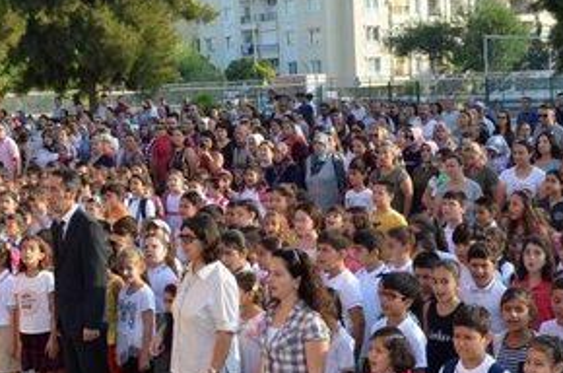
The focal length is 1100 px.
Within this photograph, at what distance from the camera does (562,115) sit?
62.3 ft

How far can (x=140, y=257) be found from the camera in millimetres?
7638

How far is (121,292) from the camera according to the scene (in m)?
7.70

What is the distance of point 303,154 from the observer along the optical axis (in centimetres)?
1506

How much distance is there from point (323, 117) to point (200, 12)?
574 inches

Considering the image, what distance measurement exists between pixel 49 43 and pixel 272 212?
2408cm

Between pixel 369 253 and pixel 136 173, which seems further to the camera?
pixel 136 173

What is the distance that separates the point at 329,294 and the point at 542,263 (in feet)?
5.05

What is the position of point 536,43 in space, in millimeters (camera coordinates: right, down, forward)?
(13163, -7335, 57174)

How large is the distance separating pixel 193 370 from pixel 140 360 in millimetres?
1182

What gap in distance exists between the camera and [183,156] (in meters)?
15.7

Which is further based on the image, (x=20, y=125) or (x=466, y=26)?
(x=466, y=26)

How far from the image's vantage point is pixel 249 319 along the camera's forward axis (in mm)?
6853

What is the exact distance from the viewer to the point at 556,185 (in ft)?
30.7

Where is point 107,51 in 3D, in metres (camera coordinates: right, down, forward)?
(-4.99, -3.86, 32.15)

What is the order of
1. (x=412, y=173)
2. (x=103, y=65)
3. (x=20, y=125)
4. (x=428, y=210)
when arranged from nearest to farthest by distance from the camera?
(x=428, y=210) < (x=412, y=173) < (x=20, y=125) < (x=103, y=65)

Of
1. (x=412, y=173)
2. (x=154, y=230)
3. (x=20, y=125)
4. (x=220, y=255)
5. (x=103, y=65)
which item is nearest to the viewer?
(x=220, y=255)

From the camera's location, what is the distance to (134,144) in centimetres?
1756

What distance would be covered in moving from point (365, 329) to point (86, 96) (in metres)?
28.3

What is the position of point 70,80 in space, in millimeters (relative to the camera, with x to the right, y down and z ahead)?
(-6291, -3145, 33423)

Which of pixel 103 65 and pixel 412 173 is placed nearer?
pixel 412 173

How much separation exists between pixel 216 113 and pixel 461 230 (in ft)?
49.7

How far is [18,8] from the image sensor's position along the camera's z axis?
3214 cm
